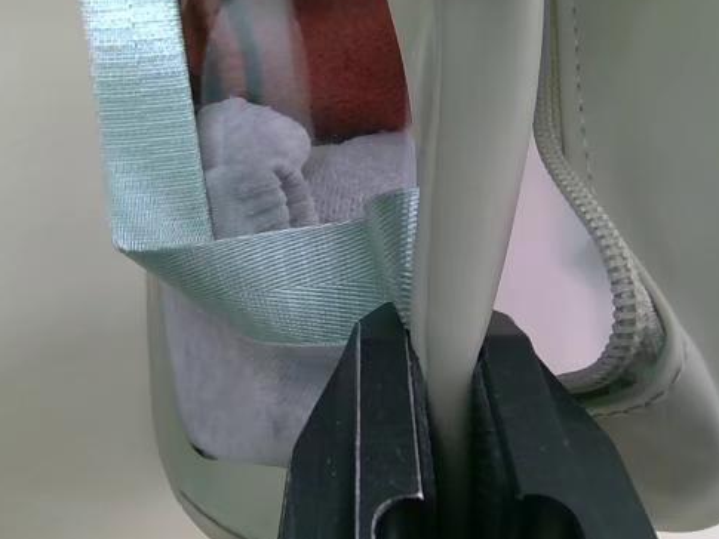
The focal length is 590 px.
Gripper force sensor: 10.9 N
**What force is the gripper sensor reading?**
10.9 N

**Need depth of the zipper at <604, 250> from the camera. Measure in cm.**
7.9 cm

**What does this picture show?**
A dark two-fingered gripper holds a smooth pale strip on a zippered item, beside a folded light green strap and soft grey and reddish fabric seen behind a clear panel.

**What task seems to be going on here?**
Grasping or opening a zippered pouch or bag

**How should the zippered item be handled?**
Grip the pale edge firmly but gently, and keep the fingers clear of the zipper teeth and the strap.

